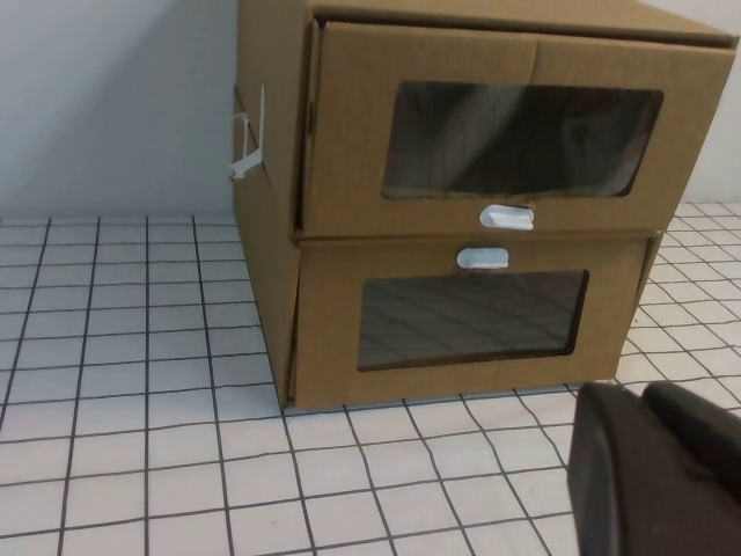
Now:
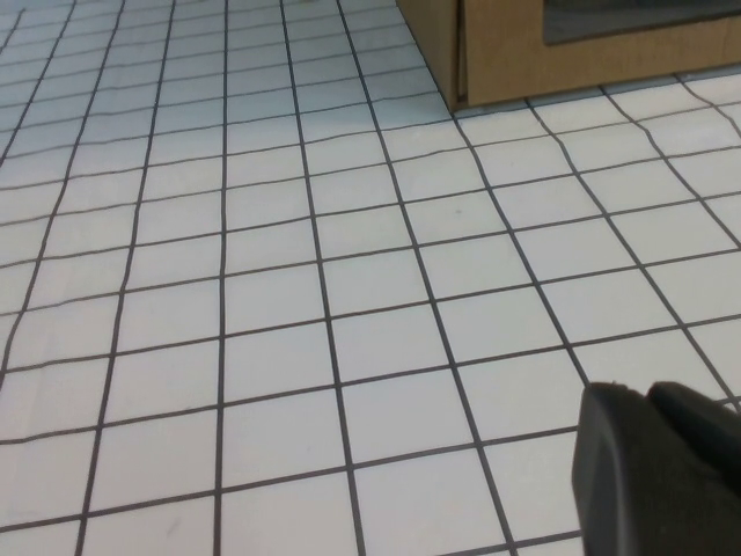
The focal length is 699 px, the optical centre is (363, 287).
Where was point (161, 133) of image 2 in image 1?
[16, 403]
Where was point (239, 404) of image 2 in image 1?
out of view
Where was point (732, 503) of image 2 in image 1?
on the gripper
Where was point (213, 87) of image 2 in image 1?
[71, 352]
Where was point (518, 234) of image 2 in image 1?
[319, 552]
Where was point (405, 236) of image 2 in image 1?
[225, 548]
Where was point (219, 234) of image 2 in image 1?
[55, 532]
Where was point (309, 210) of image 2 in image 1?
[144, 510]
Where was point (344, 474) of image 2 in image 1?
out of view
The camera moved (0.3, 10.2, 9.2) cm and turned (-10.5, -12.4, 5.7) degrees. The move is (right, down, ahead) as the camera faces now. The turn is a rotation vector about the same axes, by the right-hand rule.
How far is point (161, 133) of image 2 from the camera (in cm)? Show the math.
Match in image 1: (16, 403)
Lens distortion: small
With the camera's turn undone = (16, 403) rotated by (10.5, 12.4, -5.7) degrees = (198, 293)
Parallax in y = 293 − 133 = 160 px
Pixels from centre = 293 − 287 = 6 px
Depth = (focal length × move down − pixels from centre × move ahead) ÷ parallax = (699 × 10.2 − 6 × 9.2) ÷ 160 = (7129.8 − 55.2) ÷ 160 = 7074.6 ÷ 160 = 44.2 cm
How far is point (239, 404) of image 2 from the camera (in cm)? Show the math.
Match in image 1: out of view, so can't triangulate
Depth by eye ≈ 28.1 cm
